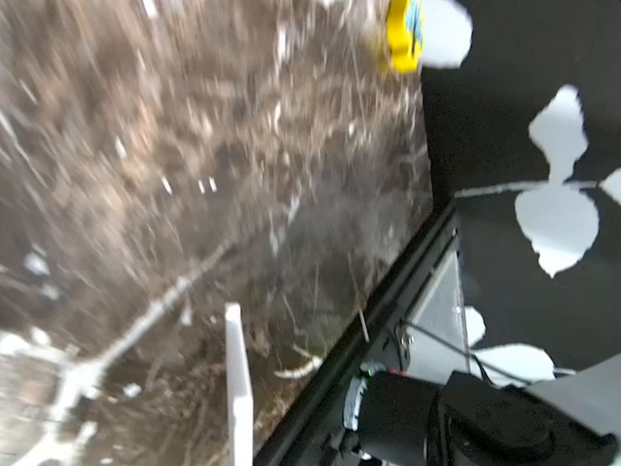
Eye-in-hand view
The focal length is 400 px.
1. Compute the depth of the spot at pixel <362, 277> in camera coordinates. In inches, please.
approx. 13.9 in
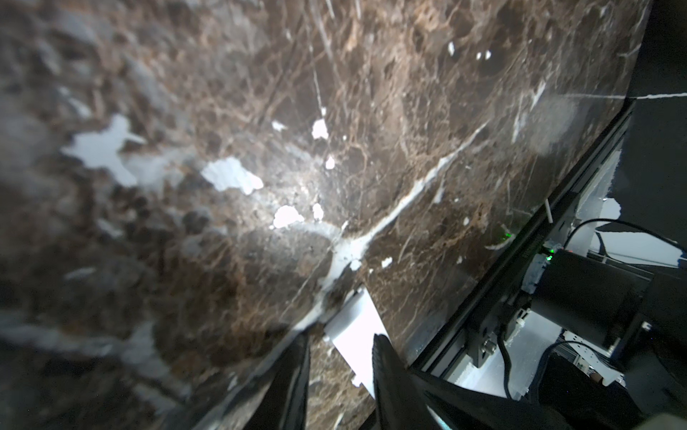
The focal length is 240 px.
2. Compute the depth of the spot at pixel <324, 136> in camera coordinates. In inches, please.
approx. 3.0 in
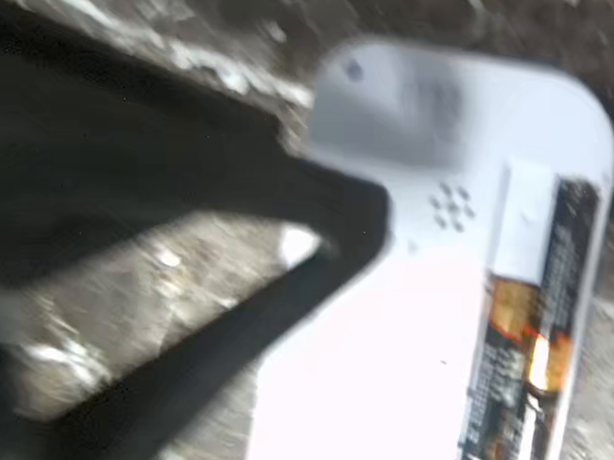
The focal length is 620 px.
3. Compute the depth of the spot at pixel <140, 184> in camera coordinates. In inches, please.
approx. 3.2 in
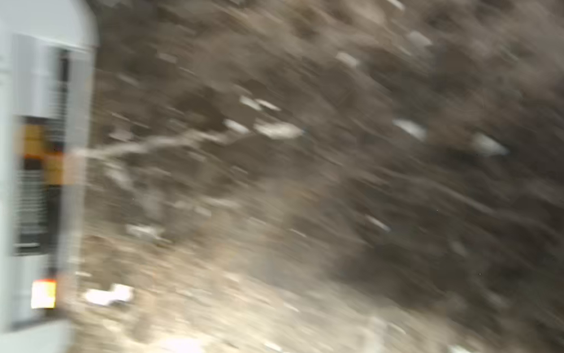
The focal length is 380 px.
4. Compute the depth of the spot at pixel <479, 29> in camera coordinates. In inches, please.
approx. 6.9 in
